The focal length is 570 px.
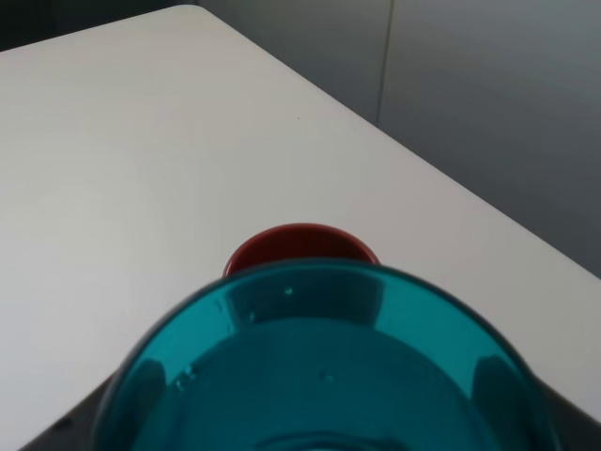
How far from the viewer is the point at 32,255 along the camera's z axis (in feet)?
1.336

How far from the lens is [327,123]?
50.8 cm

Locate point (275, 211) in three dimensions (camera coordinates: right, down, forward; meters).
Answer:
(-0.021, -0.011, 0.432)

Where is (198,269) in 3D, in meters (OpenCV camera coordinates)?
(-0.072, 0.029, 0.396)

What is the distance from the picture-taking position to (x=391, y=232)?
41.6 cm

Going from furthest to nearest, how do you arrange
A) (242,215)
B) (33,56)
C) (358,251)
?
(33,56) → (242,215) → (358,251)

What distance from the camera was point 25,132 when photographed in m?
0.504

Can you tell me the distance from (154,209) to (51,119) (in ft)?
0.528

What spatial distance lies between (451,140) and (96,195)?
15.67 inches

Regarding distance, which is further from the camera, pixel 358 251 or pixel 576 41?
pixel 576 41

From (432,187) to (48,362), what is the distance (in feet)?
0.970

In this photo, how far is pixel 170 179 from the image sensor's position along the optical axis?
460 mm

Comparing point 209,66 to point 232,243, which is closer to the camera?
point 232,243

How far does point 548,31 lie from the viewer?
512 mm

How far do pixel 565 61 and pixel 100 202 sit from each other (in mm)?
414

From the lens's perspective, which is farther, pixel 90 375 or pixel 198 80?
pixel 198 80

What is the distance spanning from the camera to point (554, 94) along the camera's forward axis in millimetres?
531

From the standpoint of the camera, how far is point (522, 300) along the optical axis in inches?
14.81

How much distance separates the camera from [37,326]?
36.6 cm

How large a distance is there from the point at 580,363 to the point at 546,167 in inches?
10.73

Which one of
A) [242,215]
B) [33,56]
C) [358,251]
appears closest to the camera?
[358,251]

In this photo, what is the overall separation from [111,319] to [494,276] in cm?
25.4

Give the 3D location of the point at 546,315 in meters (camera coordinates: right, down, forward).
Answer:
(0.155, 0.056, 0.369)
